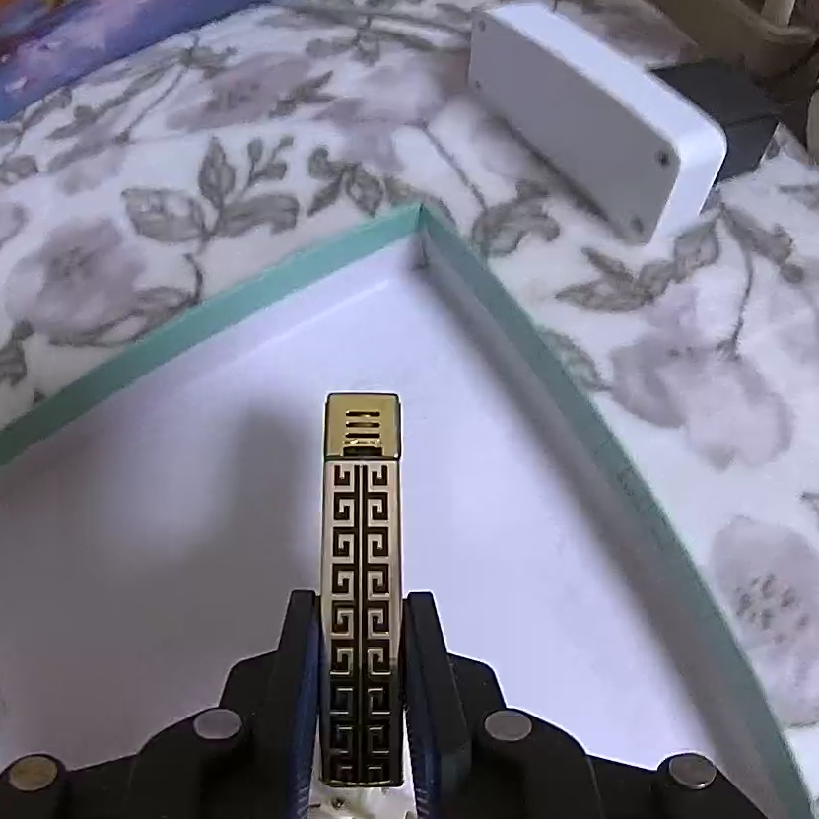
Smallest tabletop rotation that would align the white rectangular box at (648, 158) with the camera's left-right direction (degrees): 59 degrees
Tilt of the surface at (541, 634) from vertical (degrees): 90 degrees
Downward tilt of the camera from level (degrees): 67 degrees
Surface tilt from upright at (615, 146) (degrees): 7 degrees
